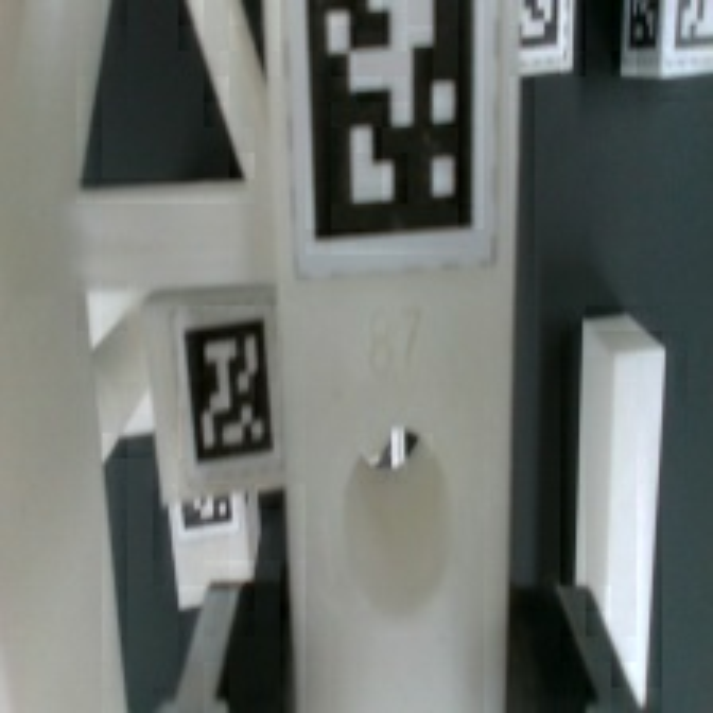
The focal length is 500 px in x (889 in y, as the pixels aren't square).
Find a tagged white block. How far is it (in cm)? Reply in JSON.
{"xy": [622, 364], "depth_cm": 20.3}
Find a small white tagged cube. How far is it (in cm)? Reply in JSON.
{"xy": [663, 39], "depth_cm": 18.4}
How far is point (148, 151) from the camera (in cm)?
21.6
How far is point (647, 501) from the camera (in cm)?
21.2
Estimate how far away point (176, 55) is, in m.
0.21
